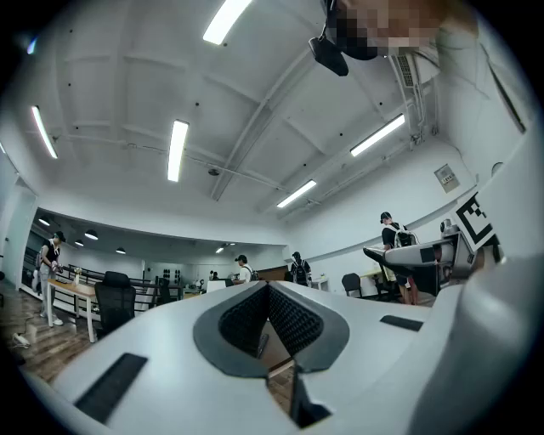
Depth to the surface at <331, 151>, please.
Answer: 9 ft
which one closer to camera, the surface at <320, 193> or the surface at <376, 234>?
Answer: The surface at <376, 234>
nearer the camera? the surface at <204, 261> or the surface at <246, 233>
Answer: The surface at <246, 233>
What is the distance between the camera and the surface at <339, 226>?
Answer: 12 ft
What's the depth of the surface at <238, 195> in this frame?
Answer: 13 ft
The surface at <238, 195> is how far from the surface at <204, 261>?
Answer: 12 ft
